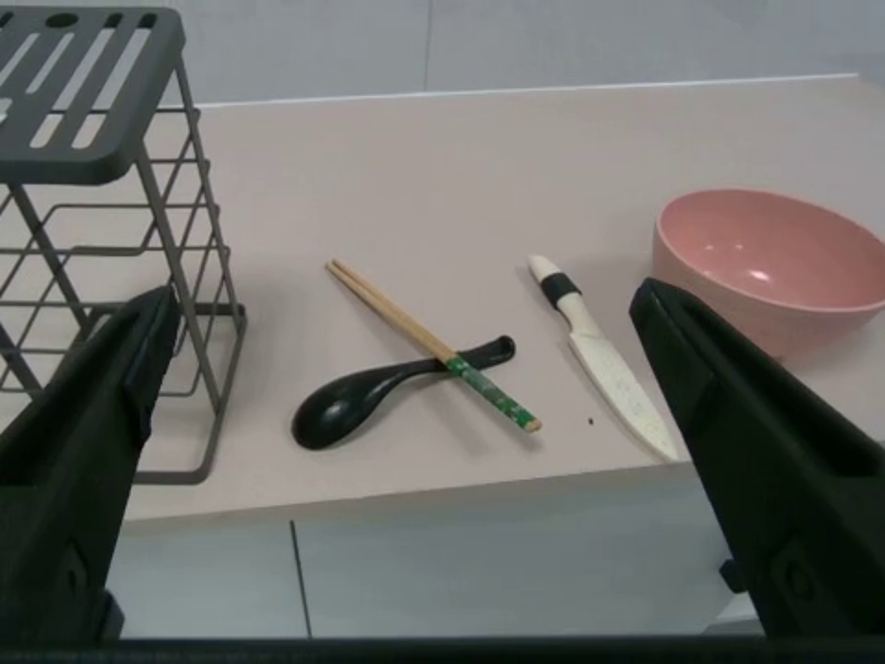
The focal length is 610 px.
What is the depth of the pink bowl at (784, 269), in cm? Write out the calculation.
True size ≈ 15.0 cm
Edges: (678, 198), (864, 322)
Size in the image = √((864 − 678)² + (322 − 198)²) = 224 px
Depth = focal length × true size ÷ size in the image = 610 × 15.0 ÷ 224 = 40.8 cm
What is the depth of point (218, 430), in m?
0.363
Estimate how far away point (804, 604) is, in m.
0.080
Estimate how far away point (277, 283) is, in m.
0.481
